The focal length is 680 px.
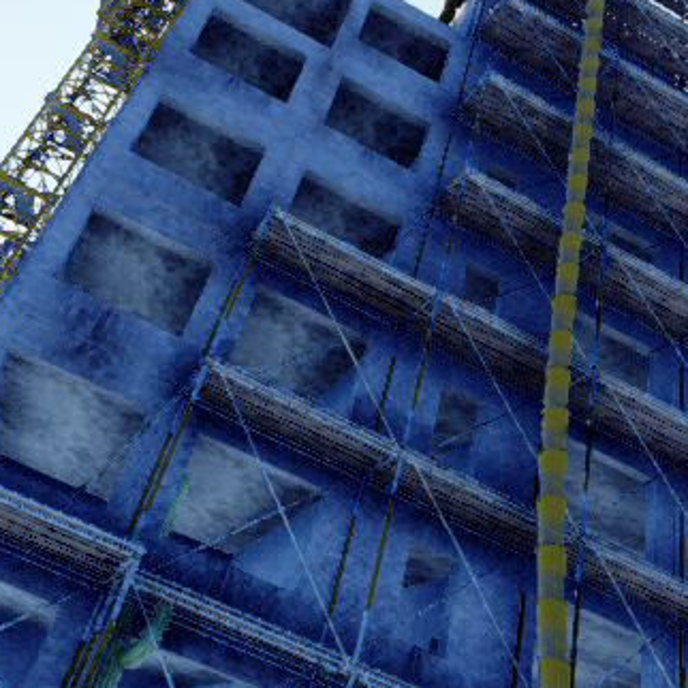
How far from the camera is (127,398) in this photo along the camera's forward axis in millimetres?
12746

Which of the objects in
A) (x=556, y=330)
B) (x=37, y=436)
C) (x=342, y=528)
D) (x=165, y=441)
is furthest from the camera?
(x=37, y=436)

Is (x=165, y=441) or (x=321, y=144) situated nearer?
(x=165, y=441)

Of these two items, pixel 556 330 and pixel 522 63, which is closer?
pixel 556 330

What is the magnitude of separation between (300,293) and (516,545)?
283 inches

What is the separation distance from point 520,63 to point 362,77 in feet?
20.5

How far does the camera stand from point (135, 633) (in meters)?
10.8

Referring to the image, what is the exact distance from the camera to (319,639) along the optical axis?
40.3 ft

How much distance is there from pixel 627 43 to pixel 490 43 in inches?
249

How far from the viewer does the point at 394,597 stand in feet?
44.0

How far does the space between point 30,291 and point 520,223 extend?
12213 millimetres

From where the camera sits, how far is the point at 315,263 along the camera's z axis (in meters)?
15.5

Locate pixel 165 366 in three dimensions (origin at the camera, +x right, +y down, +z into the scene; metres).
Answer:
(-3.65, 0.47, 13.45)

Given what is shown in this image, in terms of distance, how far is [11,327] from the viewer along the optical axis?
12.3 metres

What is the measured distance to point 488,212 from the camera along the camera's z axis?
18.7 m

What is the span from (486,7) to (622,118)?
5870 millimetres

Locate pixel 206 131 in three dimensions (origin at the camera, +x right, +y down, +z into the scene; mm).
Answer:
(-3734, -5558, 18182)

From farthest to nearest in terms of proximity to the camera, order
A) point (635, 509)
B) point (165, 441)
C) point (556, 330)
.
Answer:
point (635, 509) > point (556, 330) > point (165, 441)

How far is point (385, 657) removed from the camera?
1274cm

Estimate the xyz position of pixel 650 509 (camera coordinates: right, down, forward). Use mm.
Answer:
(7236, 4103, 17826)

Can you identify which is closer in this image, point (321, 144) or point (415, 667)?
point (415, 667)

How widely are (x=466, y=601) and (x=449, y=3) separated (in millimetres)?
21411

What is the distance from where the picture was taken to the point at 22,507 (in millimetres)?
7992
